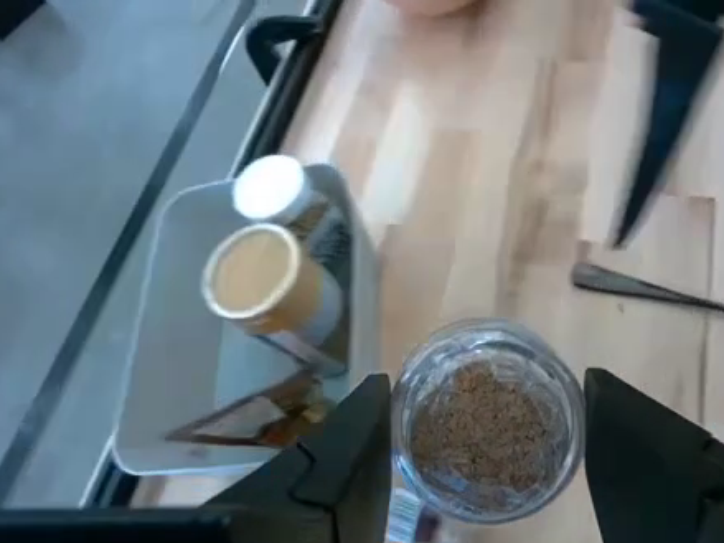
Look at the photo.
With the gripper opened to 8.8 cm, will the tan-lidded jar at 269,289 fit between the fingers?
Answer:
Yes.
How long is the tan-lidded jar at 269,289, measured along its longest visible side?
Answer:
8.1 cm.
How far away does the tan-lidded jar at 269,289 sit from the point where this was shot?
Answer:
28.1 cm.
